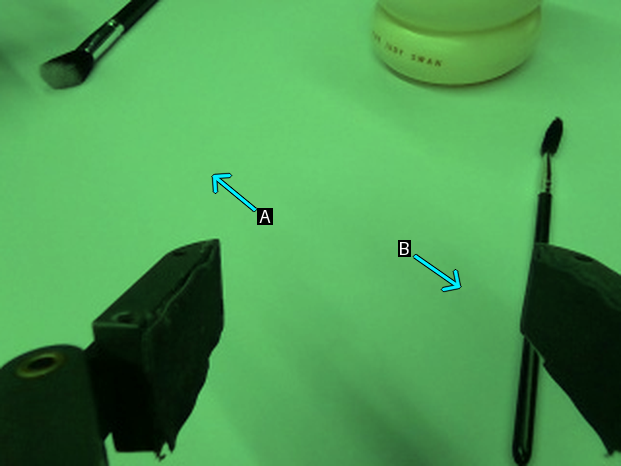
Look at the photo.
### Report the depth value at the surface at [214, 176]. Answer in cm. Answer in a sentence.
The surface at [214, 176] sits about 23 centimeters away.

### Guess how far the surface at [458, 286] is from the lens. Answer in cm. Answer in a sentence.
That's 17 centimeters.

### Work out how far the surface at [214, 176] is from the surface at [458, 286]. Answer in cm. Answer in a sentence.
The distance is about 14 centimeters.

